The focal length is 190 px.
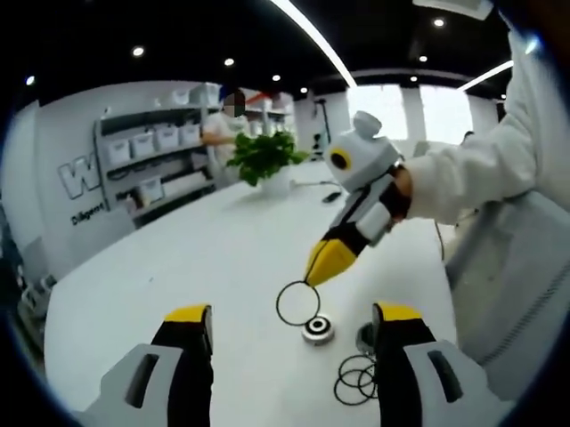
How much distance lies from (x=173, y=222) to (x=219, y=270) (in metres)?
0.555

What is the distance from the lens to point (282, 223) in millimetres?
551

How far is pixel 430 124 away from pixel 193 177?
17.745 feet

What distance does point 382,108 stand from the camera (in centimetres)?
390.7

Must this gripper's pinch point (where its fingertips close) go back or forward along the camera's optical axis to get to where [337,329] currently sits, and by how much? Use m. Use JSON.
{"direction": "forward", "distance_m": 0.092}

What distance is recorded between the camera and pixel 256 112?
311.0 centimetres

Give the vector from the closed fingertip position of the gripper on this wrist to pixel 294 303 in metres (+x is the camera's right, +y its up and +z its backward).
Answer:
(0.004, -0.070, -0.149)

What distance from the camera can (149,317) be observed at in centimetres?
24.2

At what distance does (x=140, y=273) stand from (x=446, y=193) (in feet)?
2.146

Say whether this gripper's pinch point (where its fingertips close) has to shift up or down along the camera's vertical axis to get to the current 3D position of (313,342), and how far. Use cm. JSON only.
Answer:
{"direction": "down", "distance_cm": 9.0}

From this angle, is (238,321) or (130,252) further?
(130,252)

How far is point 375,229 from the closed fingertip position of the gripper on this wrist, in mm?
98

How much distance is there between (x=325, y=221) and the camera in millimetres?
524

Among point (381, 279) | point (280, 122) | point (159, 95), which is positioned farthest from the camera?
point (280, 122)

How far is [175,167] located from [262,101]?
200.9 centimetres

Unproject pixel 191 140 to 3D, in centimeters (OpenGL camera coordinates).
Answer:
(-119.1, 94.4, -194.1)

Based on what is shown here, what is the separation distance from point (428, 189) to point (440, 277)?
174 millimetres

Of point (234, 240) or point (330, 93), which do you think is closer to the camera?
point (234, 240)

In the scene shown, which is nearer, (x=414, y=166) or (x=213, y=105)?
(x=414, y=166)

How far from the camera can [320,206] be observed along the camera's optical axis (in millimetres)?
632

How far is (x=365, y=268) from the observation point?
0.310 m

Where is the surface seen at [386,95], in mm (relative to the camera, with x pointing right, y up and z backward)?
(2539, 3229, -3712)

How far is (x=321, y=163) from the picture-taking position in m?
1.658

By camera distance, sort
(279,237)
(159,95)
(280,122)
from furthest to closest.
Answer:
1. (280,122)
2. (159,95)
3. (279,237)

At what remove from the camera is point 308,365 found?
16.6 cm

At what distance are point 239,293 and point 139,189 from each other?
2152mm

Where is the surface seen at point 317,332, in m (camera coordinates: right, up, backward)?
(0.033, -0.133, -0.192)
